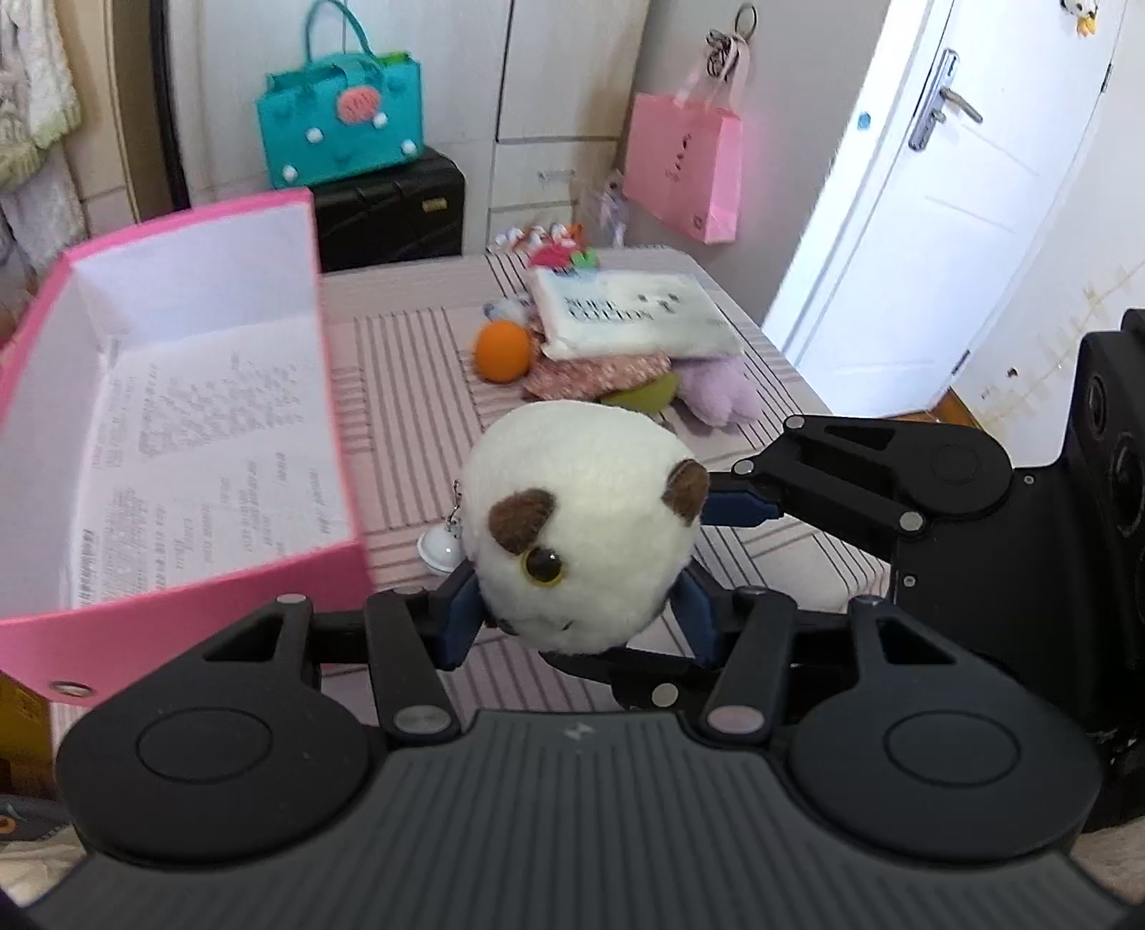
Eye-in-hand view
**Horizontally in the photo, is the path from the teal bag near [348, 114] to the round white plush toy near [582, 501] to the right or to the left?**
right

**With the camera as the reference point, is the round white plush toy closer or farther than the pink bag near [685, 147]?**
closer

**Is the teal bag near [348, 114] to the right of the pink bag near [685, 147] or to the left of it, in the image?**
left

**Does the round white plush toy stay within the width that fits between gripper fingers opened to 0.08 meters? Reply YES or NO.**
YES

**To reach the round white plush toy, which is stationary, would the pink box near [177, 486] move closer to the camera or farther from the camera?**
closer

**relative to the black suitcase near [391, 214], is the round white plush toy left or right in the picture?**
right

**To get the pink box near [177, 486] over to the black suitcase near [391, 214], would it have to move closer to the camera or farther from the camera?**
farther

